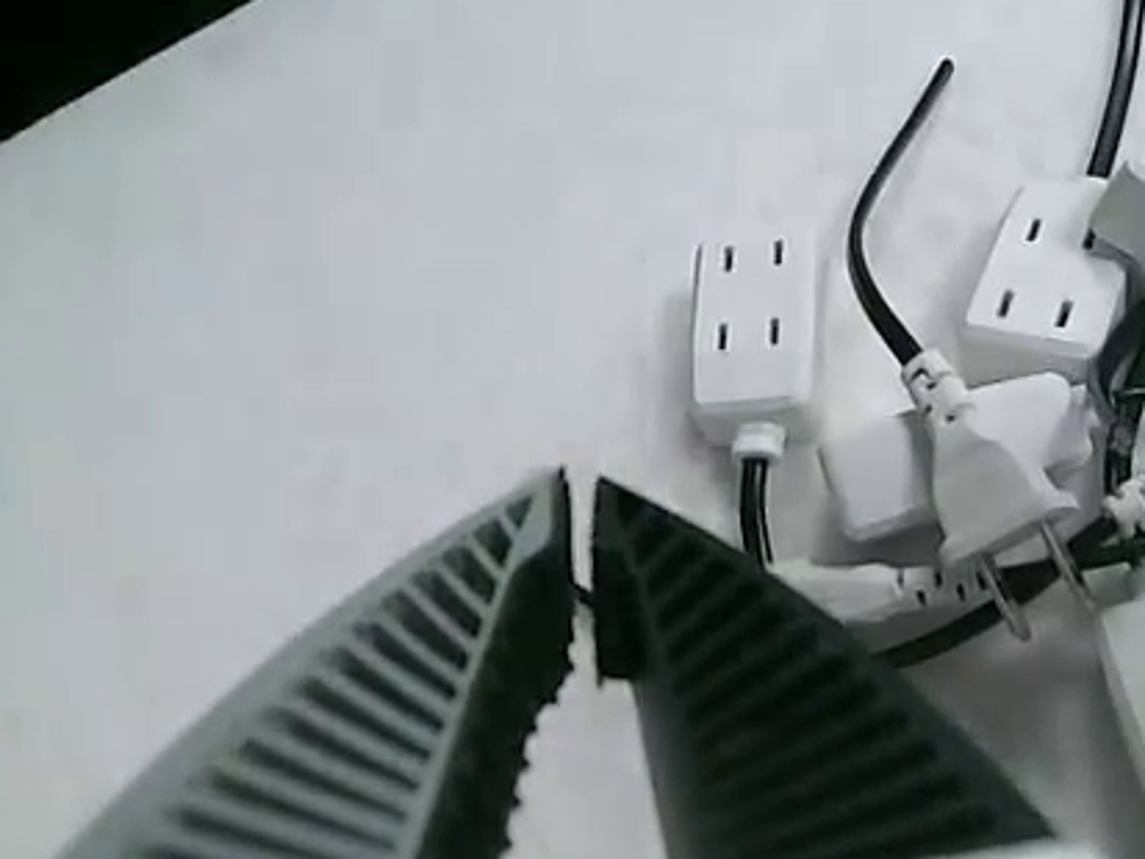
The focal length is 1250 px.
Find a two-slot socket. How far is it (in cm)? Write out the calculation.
Pixel: (755, 333)
Edges: (691, 338), (813, 338)
Apparent size = 813 - 691 = 122 px
Physical size: about 2.7 cm
Depth = focal length * physical size / apparent size = 1250 * 2.7 / 122 = 27.7 cm
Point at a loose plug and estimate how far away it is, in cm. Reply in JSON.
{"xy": [974, 494], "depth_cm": 22.6}
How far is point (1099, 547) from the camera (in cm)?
22.9
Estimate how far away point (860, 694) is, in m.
0.095
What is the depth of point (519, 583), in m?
0.108
